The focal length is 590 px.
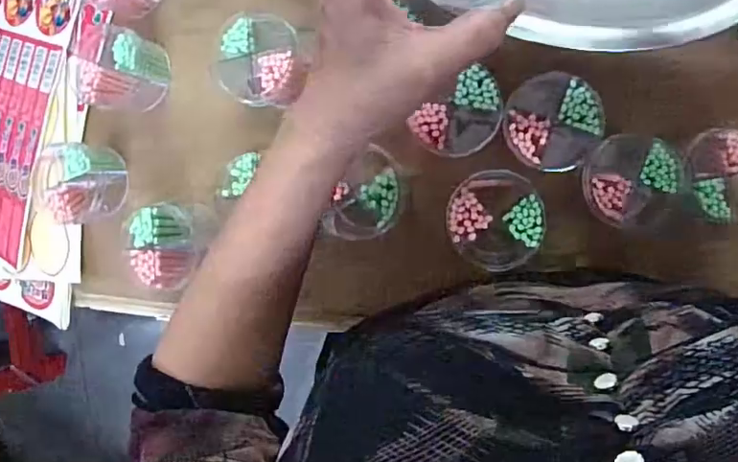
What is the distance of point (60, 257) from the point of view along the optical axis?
0.507 metres

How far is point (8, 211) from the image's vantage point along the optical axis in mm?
507

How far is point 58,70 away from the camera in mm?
482

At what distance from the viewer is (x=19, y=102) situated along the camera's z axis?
504 mm

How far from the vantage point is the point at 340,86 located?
0.837 ft
